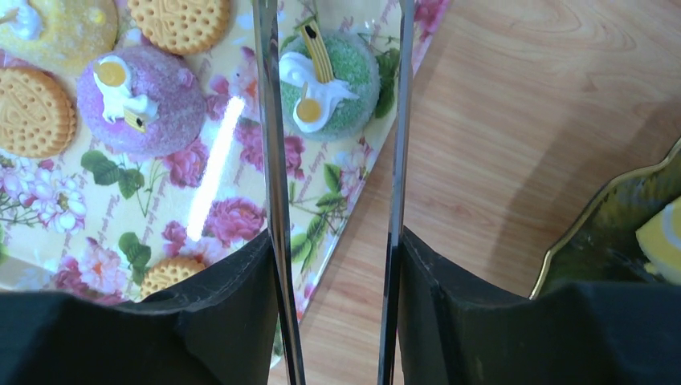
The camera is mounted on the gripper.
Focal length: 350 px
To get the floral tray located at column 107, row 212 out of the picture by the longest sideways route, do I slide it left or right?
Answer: Right
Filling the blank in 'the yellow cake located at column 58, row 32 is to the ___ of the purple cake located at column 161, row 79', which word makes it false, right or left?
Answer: Right
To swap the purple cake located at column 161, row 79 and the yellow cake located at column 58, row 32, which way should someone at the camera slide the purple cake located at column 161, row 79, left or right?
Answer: Left
